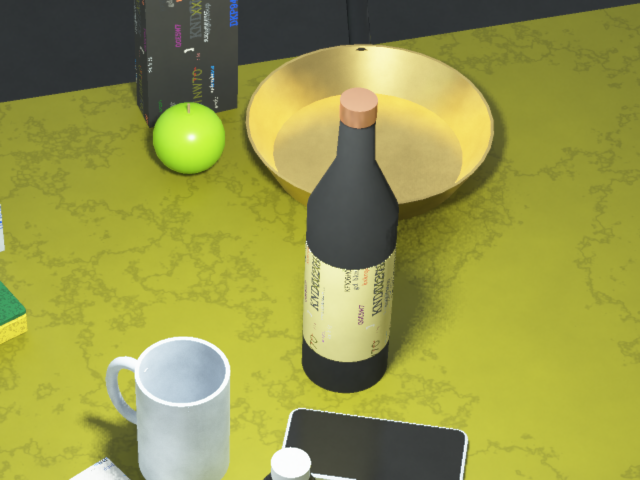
Operator: What is the depth value of the phone @ (375, 447)? Roughly is fine.
Robot: ~1.8m
Operator: Not the pixel distance, the real one: how far is the pan @ (412, 120) from the mug @ (176, 426)? Roughly is fine.
Robot: ~0.5m
Operator: Give the depth of the bottle @ (350, 258) relative to the camera. Roughly is fine.
Robot: ~1.8m
Operator: What's the distance from my viewpoint to the pan @ (412, 120)? Roughly is fine.
Robot: ~2.1m
Operator: What is the distance between the phone @ (375, 447) and the point at (294, 225), measured point to point? Roughly is fine.
Robot: ~0.3m
